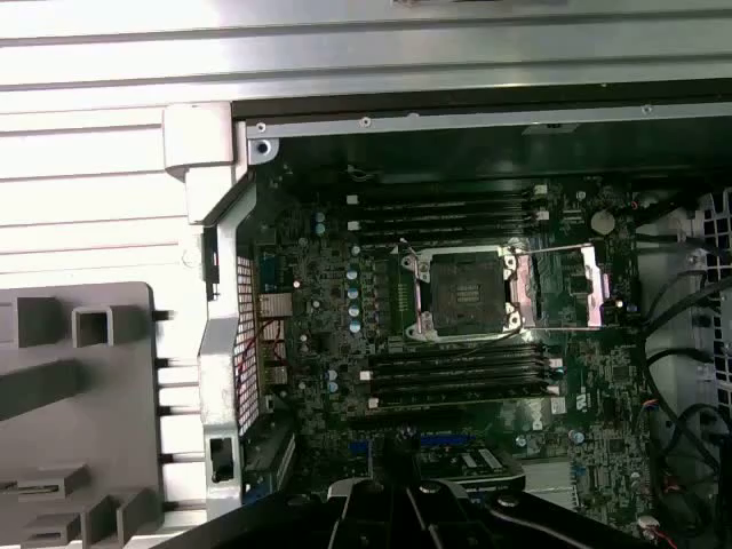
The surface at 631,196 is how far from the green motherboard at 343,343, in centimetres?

26.6

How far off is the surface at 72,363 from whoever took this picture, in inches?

14.5

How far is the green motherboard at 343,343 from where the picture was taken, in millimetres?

361

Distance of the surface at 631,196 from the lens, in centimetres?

37.1

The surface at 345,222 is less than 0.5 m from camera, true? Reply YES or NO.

YES

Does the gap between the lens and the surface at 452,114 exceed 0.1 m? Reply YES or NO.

YES

